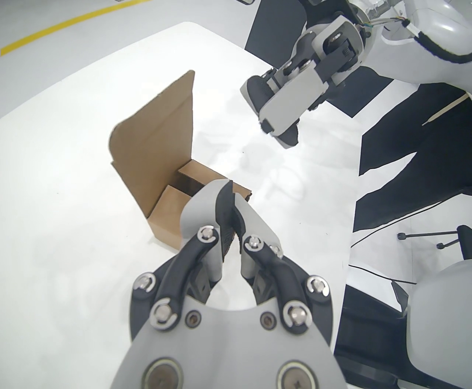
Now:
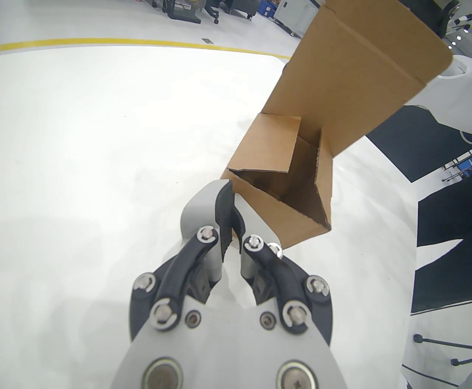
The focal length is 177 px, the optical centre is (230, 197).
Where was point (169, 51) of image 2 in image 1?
[68, 84]
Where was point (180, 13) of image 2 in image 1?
out of view
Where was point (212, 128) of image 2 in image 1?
hidden
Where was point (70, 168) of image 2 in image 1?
[40, 266]
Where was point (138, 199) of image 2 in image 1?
[101, 267]
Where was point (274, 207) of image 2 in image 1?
hidden
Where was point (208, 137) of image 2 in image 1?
hidden
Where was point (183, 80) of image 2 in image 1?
[94, 117]
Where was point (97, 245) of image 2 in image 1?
[89, 314]
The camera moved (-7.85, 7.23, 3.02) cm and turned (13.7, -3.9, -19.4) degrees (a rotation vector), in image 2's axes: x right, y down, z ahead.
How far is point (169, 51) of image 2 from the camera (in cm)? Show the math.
Same point in image 1: (68, 84)
Lens distortion: too large to triangulate
Depth ≈ 31.9 cm
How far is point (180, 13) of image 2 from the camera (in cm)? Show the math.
Same point in image 1: out of view, so can't triangulate
Depth ≈ 215.1 cm
